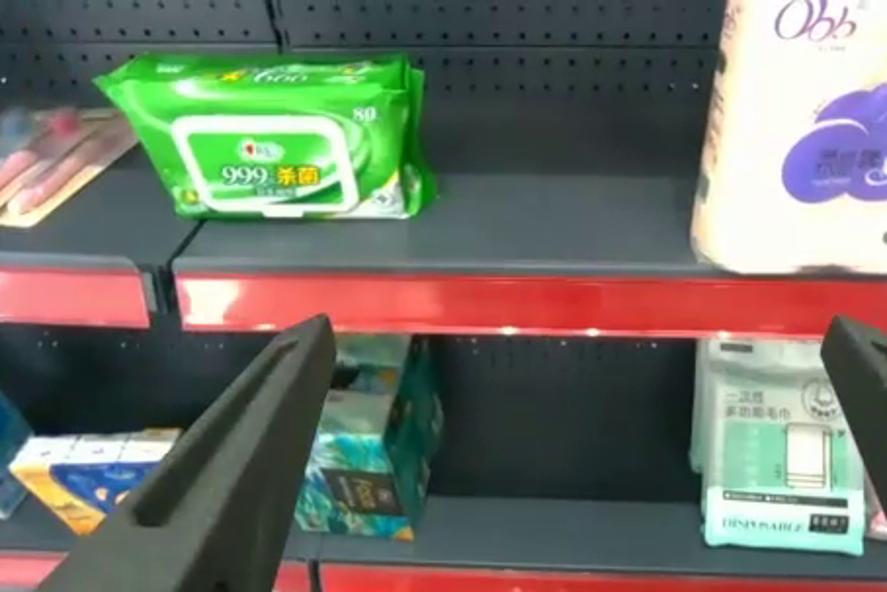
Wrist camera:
Along the camera's viewing axis, the green wet-wipe pack is 16.5 inches out.
From the image, the width of the green wet-wipe pack is estimated at 4.2 inches.
The actual length of the green wet-wipe pack is close to 7.2 inches.
